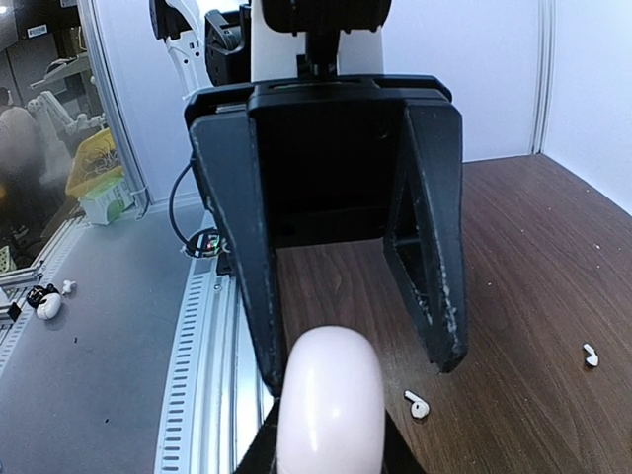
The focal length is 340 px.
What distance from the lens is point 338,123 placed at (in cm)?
10.4

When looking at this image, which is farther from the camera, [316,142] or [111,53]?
[111,53]

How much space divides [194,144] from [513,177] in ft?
2.350

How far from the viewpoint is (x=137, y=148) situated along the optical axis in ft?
2.115

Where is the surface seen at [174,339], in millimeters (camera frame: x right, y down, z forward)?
(-188, 134, 390)

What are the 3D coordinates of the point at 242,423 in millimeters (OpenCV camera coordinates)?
(-77, 186, 290)

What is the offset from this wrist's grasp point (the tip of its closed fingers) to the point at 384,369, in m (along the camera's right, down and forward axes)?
(0.066, 0.088, 0.238)

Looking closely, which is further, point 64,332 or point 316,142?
point 64,332

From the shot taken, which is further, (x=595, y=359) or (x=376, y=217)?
(x=595, y=359)

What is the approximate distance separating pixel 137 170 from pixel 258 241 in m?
0.722

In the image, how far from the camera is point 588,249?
1.389 feet

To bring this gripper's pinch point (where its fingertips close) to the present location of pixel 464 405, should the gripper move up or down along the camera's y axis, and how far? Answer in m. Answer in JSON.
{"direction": "down", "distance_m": 0.113}

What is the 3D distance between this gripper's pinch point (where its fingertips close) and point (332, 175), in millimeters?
82

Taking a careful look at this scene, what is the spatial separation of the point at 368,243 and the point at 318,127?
0.414 meters

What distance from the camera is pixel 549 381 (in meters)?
0.275

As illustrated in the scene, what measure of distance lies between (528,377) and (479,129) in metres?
0.634

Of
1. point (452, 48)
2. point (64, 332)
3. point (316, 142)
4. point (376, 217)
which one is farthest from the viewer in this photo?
point (452, 48)

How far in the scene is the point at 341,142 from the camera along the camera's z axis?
109mm

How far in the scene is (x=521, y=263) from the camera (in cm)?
42.8

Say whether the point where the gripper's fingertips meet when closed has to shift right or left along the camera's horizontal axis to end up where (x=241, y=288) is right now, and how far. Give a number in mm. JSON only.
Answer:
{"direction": "left", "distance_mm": 20}

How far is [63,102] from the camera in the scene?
900mm

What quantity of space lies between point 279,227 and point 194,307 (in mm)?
353

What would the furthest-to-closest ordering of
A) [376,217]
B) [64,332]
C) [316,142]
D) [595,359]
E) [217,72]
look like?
[64,332] → [595,359] → [217,72] → [376,217] → [316,142]

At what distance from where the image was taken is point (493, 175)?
65.3 centimetres

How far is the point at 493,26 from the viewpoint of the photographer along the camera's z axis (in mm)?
594

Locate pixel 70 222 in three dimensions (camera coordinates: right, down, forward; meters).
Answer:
(-0.663, -0.032, 0.718)

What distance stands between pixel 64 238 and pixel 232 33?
0.735 meters
